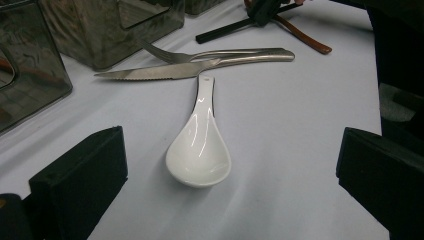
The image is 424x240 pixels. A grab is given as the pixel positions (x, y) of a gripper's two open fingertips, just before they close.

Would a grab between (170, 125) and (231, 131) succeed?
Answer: Yes

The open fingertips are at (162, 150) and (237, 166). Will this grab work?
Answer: Yes

